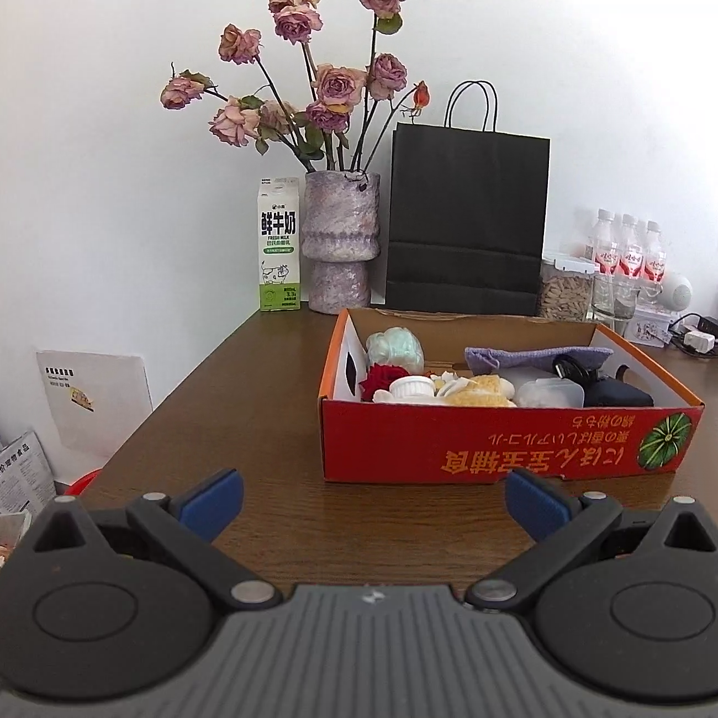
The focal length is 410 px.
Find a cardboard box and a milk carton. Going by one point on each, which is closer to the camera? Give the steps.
Cardboard box: at (370, 442), depth ≈ 28.1 cm
Milk carton: at (278, 195), depth ≈ 63.2 cm
Compare the depths: 28.1 < 63.2
Closer: cardboard box
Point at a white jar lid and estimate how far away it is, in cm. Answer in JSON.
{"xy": [564, 263], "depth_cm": 62.2}
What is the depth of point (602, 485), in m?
0.293
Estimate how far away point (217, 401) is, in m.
0.407
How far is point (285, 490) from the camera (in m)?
0.292
